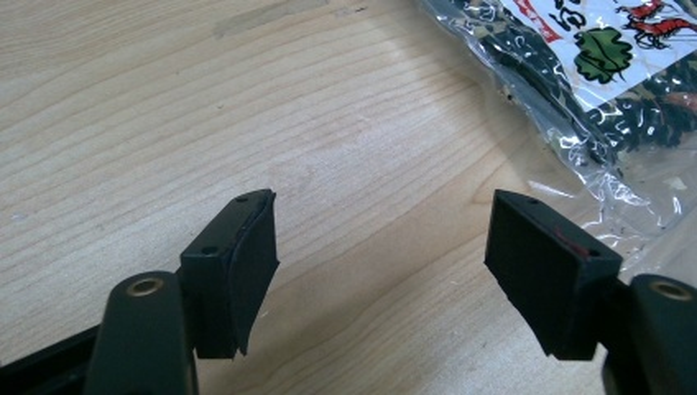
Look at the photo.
Prompt: Of the surface at [344, 381] and the surface at [166, 40], which one is farther from the camera?
Options: the surface at [166, 40] | the surface at [344, 381]
Response: the surface at [166, 40]

Prompt: Looking at this photo, what's the depth of the surface at [191, 297]?
Options: 2.7 inches | 3.9 inches
Response: 2.7 inches

Prompt: the depth at the surface at [595, 35]?
Options: 6.4 inches | 3.1 inches
Response: 6.4 inches

Prompt: How far apart, point to point, are the surface at [166, 40] and the surface at [390, 293]?
Options: 5.6 inches | 12.2 inches
Response: 5.6 inches

Prompt: Is it more than 12 inches from the camera to the surface at [344, 242]?
Options: Yes | No
Response: No

Prompt: what is distance between the surface at [595, 35] and the surface at [191, 297]
Options: 14.0 inches | 7.7 inches
Response: 7.7 inches

Prompt: Tell me the distance from the camera to the surface at [171, 241].
Options: 48.3 inches | 10.4 inches | 22.5 inches | 4.9 inches
Response: 4.9 inches

